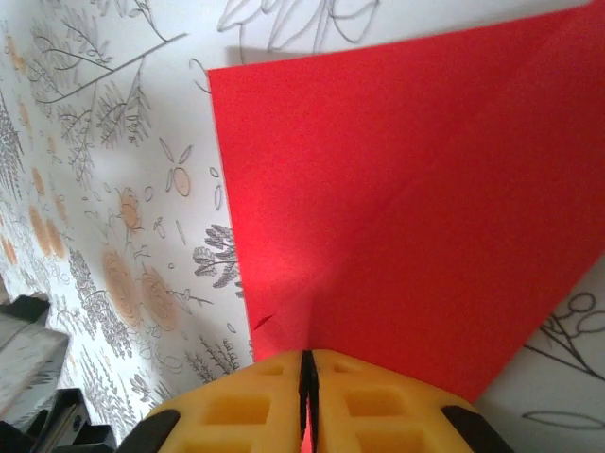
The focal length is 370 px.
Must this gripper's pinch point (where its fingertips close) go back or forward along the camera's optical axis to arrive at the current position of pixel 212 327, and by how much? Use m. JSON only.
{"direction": "forward", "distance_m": 0.034}

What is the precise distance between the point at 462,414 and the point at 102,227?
0.173 meters

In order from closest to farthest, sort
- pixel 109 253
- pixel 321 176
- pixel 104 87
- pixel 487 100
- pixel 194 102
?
pixel 487 100 → pixel 321 176 → pixel 194 102 → pixel 104 87 → pixel 109 253

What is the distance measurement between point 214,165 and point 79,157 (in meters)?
0.109

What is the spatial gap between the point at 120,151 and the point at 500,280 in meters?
0.135

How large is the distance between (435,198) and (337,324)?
3.7cm

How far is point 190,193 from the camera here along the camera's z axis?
0.113m

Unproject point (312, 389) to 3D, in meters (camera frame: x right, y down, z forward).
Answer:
(0.002, 0.035, 0.079)

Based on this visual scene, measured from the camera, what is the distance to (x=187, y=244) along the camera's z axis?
12.3cm

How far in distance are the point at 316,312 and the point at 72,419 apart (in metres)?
0.123

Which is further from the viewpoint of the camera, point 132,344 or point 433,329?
point 132,344

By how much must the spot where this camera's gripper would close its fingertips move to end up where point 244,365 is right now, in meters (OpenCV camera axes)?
(-0.021, 0.010, 0.026)

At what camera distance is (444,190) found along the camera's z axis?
6.0 cm

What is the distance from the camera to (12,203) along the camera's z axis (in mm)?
324

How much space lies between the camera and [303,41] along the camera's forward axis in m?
0.070

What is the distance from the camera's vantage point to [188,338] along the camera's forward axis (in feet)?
0.471

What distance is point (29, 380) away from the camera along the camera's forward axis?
9.1cm

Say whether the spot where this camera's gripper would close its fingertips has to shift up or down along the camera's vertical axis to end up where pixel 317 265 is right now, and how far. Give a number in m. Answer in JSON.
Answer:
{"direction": "up", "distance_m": 0.027}

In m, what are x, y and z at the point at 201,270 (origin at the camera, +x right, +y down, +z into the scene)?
(-0.034, 0.014, 0.121)

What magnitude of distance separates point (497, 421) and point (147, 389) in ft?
0.619

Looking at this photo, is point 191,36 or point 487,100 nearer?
point 487,100

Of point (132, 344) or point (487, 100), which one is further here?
point (132, 344)

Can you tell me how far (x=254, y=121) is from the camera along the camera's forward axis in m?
0.081

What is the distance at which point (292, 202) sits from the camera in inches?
3.19

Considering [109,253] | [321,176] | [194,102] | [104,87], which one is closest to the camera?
[321,176]

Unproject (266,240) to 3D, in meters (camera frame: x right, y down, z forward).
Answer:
(-0.010, 0.003, 0.091)

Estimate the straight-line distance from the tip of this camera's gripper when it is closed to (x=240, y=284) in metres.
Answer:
0.031
